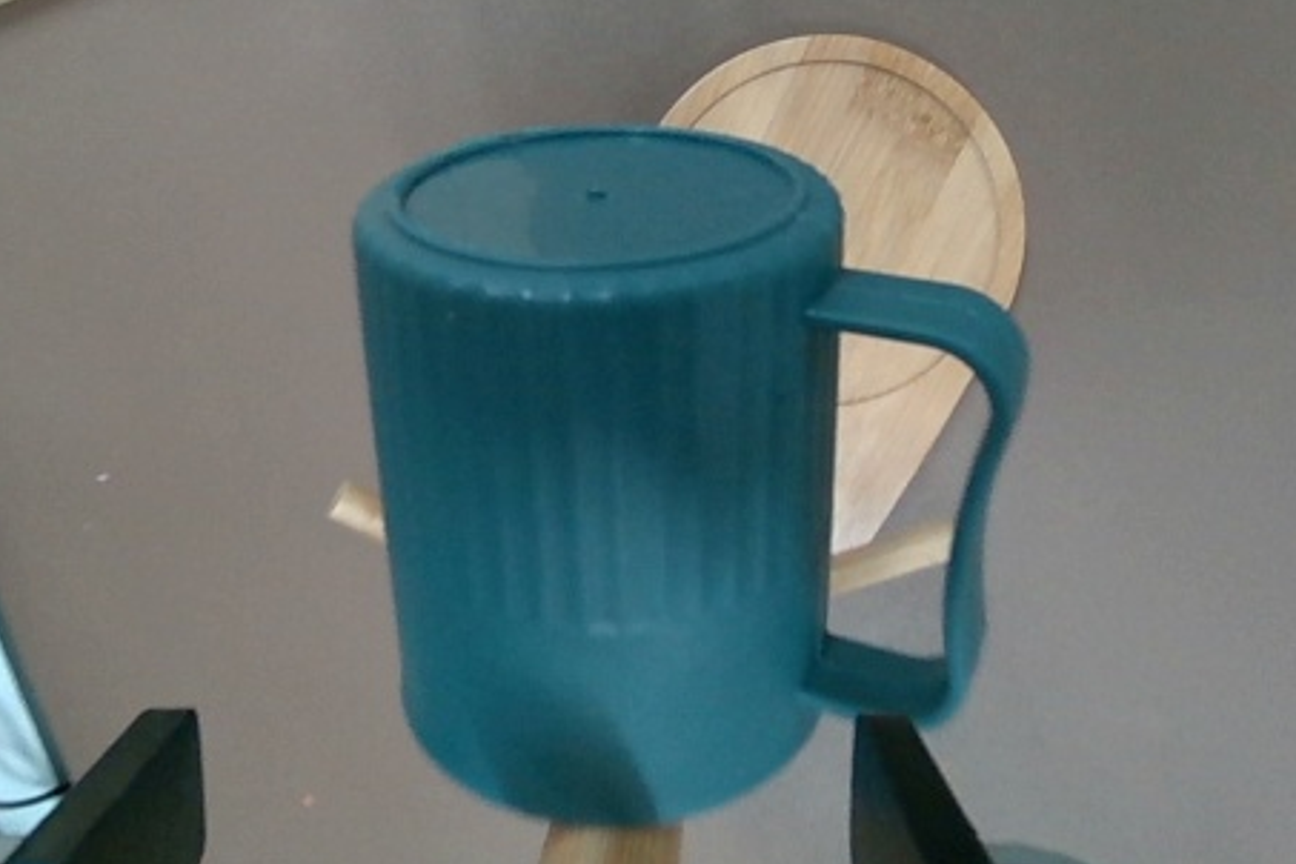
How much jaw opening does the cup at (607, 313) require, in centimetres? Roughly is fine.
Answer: 11cm.
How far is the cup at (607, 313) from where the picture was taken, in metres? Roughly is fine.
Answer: 0.15m.
